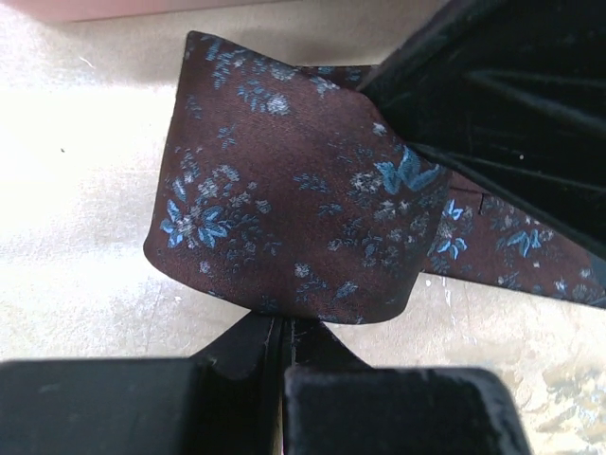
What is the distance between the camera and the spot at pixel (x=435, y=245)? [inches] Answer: 6.1 inches.
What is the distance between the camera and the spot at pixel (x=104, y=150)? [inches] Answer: 5.4 inches.
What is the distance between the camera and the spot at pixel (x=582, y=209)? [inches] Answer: 2.6 inches.
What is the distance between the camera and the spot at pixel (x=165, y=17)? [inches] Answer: 5.2 inches.
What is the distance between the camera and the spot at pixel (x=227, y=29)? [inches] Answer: 5.3 inches.
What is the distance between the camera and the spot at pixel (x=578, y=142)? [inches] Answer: 2.4 inches.
